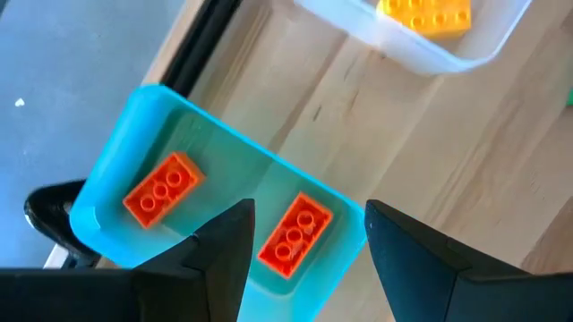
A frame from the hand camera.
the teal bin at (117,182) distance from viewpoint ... 23.8 cm.
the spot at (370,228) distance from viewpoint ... 10.0 cm.
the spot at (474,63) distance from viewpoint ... 17.2 cm.
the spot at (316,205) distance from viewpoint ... 22.9 cm.
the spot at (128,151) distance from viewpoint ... 22.7 cm.
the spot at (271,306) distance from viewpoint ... 25.9 cm.
